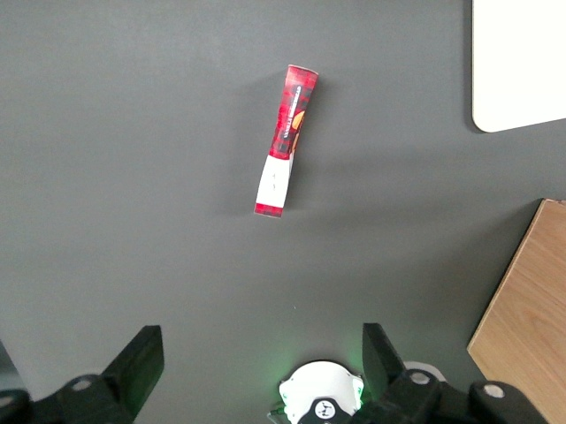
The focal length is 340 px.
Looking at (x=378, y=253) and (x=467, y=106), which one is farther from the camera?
(x=378, y=253)

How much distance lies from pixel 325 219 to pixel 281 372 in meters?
0.368

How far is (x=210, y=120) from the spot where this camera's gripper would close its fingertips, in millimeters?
459

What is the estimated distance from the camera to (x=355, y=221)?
24.41 inches

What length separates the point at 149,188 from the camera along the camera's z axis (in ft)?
1.951

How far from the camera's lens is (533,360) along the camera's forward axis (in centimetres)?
55.8

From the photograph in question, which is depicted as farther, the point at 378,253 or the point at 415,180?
the point at 378,253

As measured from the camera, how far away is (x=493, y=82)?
0.535 metres

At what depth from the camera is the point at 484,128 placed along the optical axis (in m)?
0.561

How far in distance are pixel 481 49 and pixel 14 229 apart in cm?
84.5

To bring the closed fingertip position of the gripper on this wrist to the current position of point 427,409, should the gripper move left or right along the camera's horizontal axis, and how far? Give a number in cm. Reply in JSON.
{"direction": "right", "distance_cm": 5.0}

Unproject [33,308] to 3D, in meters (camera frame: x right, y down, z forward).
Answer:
(-0.507, 0.185, 0.685)

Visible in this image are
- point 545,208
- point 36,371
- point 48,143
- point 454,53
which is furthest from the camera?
point 36,371

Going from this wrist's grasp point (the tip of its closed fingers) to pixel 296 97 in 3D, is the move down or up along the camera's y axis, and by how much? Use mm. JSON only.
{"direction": "up", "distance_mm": 209}

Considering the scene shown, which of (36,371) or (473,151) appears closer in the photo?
(473,151)

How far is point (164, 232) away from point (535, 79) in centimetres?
66.4

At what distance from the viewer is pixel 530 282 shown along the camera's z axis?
1.963ft

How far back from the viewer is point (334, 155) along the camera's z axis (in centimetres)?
57.8

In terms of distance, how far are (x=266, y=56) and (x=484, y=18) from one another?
12.85 inches

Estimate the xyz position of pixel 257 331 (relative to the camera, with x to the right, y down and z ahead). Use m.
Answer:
(-0.057, 0.238, 0.707)

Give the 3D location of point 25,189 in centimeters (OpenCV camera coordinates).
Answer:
(-45.3, -4.7, 59.3)

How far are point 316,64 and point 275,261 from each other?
0.347 meters

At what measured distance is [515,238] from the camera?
63.5 centimetres

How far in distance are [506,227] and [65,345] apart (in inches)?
35.96

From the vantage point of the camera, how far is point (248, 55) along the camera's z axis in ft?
1.716

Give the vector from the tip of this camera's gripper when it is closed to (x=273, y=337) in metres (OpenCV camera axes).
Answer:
(-0.012, 0.200, 0.549)

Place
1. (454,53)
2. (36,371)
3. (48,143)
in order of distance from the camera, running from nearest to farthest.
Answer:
(454,53) < (48,143) < (36,371)
